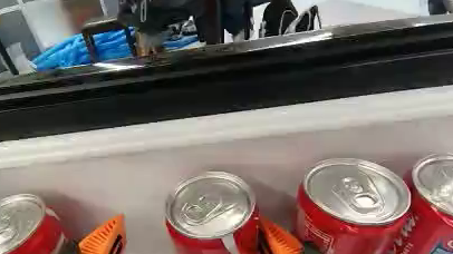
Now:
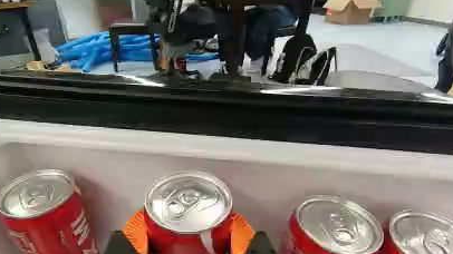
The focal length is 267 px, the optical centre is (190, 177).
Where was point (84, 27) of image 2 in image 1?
[56, 34]
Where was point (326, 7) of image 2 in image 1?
out of view
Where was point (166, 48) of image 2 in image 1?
[143, 39]
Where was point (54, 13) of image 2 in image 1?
[23, 26]
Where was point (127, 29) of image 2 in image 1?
[100, 27]
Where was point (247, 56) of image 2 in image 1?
[227, 32]
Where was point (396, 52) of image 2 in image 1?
[379, 0]
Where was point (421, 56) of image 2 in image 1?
out of view
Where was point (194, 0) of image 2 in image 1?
out of view
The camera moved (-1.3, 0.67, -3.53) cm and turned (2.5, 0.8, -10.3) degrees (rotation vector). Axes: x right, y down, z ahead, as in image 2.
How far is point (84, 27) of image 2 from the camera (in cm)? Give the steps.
In image 1: (56, 34)
Lens distortion: small
Without the rotation = (56, 34) rotated by (-2.5, -0.8, 10.3) degrees = (81, 26)
Parallax in x = 81 - 84 = -3 px, too small to triangulate
Depth ≈ 315.9 cm
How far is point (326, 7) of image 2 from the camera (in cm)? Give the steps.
In image 1: out of view, so can't triangulate
Depth ≈ 526.6 cm
